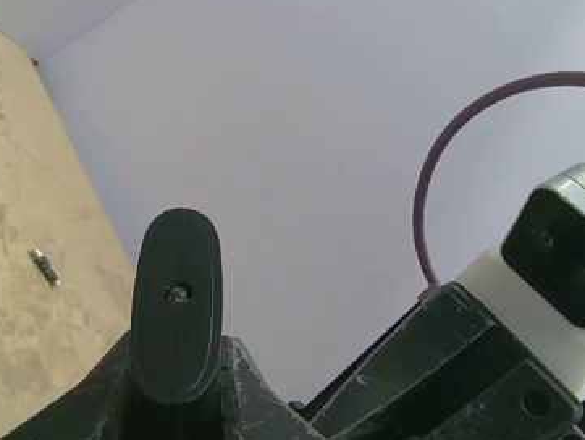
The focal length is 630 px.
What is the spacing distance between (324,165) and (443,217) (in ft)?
0.561

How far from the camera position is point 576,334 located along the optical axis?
0.224 meters

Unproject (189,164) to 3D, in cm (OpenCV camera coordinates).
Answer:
(-14.9, -8.0, 90.1)

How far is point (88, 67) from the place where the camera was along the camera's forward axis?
0.941 metres

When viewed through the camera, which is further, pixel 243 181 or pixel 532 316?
pixel 243 181

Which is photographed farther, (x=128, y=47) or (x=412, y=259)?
(x=128, y=47)

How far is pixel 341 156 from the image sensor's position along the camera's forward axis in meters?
0.875

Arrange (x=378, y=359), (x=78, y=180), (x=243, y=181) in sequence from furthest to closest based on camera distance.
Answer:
(x=243, y=181)
(x=78, y=180)
(x=378, y=359)

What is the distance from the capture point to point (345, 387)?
0.209 meters

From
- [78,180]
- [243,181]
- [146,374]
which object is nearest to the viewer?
[146,374]

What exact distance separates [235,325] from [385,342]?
0.663 meters

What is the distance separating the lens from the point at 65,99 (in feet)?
3.074

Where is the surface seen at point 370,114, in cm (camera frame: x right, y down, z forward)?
(10.3, -14.3, 87.6)

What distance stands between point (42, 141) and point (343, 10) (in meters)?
0.447

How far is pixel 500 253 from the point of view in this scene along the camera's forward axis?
0.242 meters

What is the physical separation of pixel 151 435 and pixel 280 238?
30.60 inches

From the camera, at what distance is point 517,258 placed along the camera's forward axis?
23.4cm

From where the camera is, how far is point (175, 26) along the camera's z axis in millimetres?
931

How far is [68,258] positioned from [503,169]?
0.551m

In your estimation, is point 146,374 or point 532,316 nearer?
point 146,374

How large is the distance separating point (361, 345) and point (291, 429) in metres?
0.770

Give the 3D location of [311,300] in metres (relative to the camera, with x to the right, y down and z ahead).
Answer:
(0.023, 0.108, 0.859)

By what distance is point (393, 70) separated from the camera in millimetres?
878
